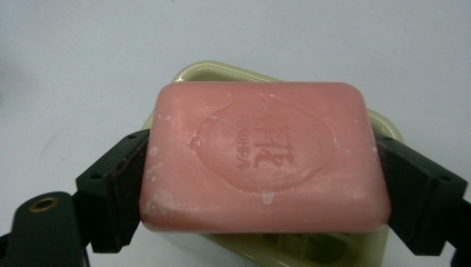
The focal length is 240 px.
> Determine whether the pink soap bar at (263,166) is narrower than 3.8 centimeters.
No
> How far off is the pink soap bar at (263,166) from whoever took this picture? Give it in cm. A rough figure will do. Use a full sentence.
The pink soap bar at (263,166) lies at roughly 7 centimeters from the camera.
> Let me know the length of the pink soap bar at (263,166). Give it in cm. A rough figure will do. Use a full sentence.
Measured along its longest side, the pink soap bar at (263,166) is about 7 centimeters.
